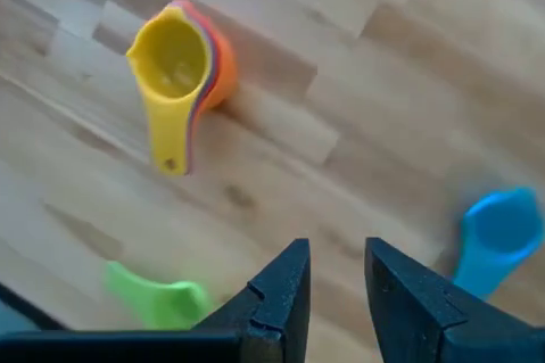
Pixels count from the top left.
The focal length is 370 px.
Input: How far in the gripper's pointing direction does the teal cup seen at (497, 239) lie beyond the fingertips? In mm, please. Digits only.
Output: 193
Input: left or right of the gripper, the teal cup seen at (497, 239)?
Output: right
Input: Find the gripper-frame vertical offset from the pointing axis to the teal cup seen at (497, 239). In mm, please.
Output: down by 99
